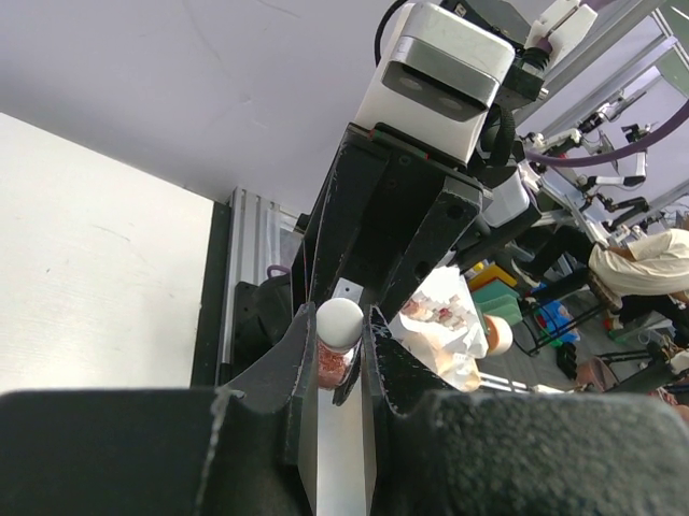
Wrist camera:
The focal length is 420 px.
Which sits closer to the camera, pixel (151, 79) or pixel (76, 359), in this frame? pixel (76, 359)
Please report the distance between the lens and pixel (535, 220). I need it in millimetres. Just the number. 518
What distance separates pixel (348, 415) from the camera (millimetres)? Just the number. 645
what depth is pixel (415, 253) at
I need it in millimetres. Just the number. 211
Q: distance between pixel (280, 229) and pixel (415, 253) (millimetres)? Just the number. 595
